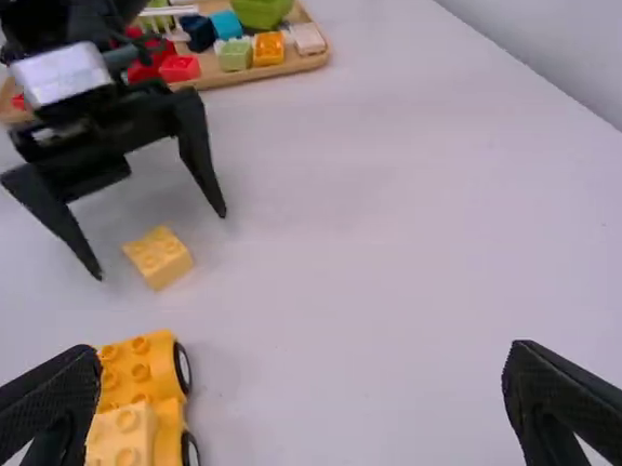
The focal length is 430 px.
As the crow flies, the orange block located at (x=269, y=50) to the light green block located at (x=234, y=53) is 1.6 inches.
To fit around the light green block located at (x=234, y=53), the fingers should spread 1.6 inches.
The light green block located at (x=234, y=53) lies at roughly 18.6 inches from the camera.
